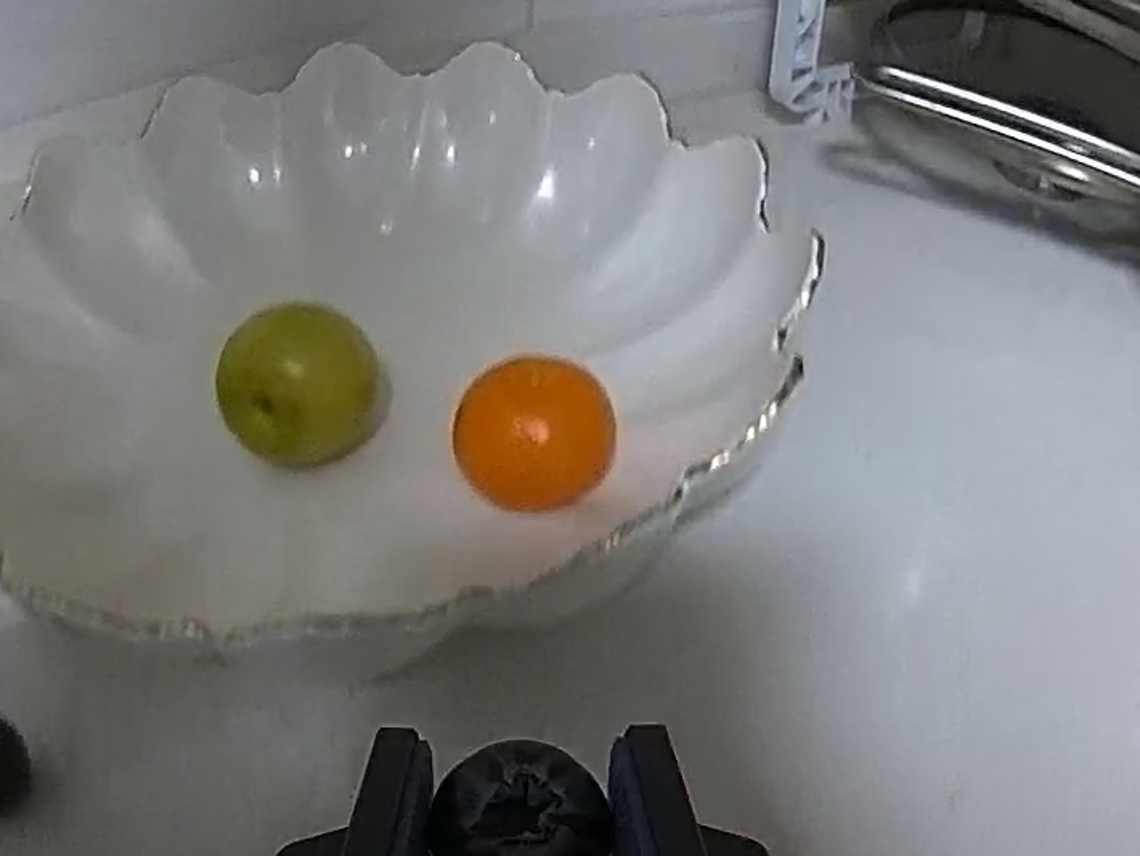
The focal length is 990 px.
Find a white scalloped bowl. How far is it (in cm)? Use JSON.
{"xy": [119, 285], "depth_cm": 34.4}
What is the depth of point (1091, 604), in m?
0.264
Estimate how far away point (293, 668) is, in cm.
25.9
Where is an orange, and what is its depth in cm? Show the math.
Pixel: (535, 429)
Edge pixels: (451, 435), (617, 435)
Span in the image = 617 - 451 = 166 px
Actual span ≈ 4.6 cm
Distance from the camera = focal length × actual span / span in the image = 990 × 4.6 / 166 = 27.4 cm
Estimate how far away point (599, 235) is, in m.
0.352
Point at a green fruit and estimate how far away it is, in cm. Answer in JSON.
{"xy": [296, 381], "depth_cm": 27.0}
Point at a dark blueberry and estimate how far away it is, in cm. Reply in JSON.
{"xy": [521, 829], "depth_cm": 10.7}
